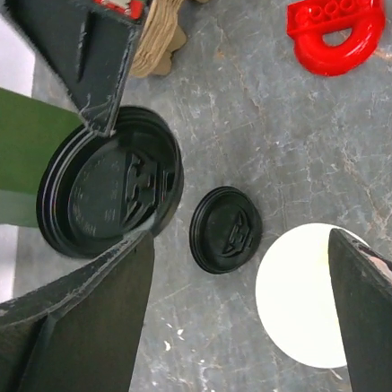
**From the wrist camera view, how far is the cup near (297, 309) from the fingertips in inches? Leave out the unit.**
4.8

